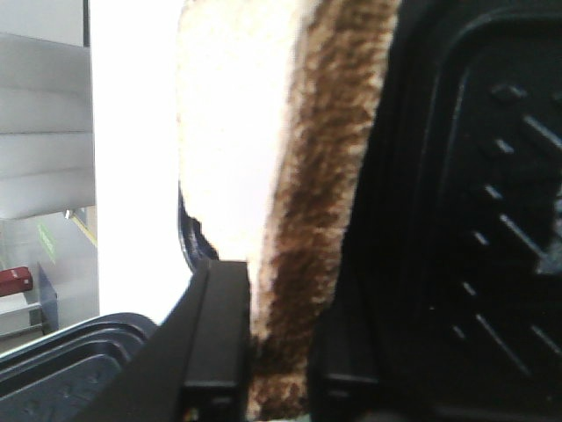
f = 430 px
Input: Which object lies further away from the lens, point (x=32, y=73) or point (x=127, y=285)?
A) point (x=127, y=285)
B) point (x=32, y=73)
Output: B
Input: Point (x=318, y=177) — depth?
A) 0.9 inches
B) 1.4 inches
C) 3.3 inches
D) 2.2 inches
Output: C
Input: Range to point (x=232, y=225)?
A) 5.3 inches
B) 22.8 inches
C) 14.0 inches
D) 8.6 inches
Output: A
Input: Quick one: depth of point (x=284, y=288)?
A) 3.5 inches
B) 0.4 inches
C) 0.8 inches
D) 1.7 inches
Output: A
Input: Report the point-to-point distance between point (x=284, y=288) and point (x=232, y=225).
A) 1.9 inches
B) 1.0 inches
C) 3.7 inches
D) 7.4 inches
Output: A
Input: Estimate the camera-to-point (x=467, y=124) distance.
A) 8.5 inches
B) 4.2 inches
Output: B
